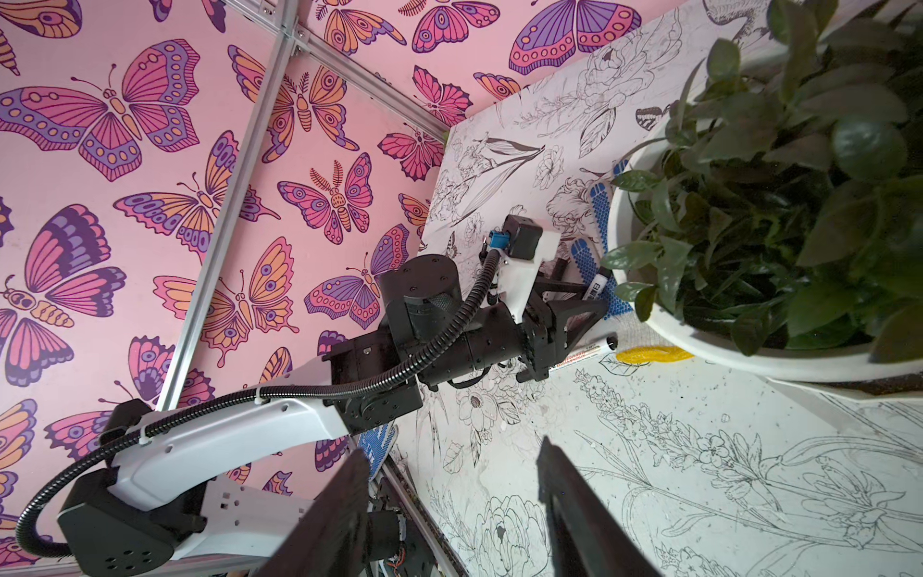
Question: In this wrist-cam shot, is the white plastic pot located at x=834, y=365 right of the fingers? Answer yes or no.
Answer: yes

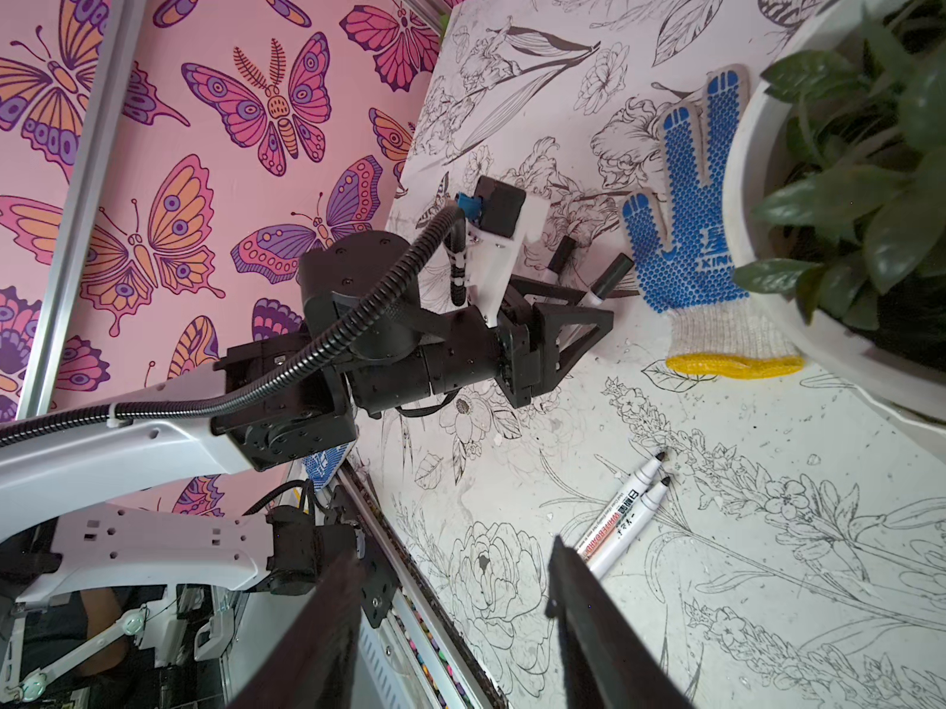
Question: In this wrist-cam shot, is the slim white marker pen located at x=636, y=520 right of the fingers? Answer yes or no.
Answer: yes

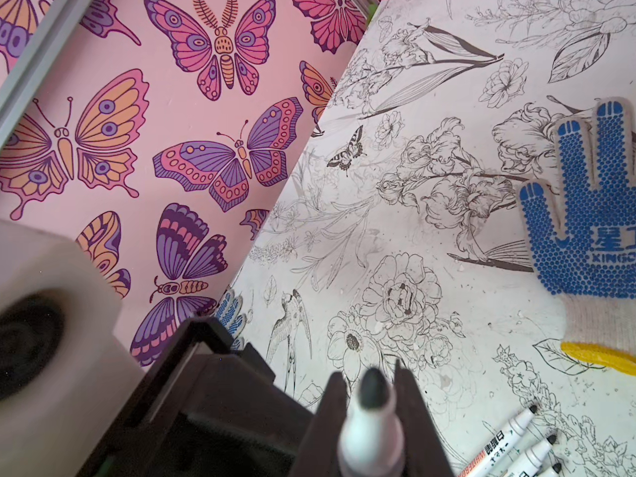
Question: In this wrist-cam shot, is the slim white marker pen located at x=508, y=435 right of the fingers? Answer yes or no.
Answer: yes

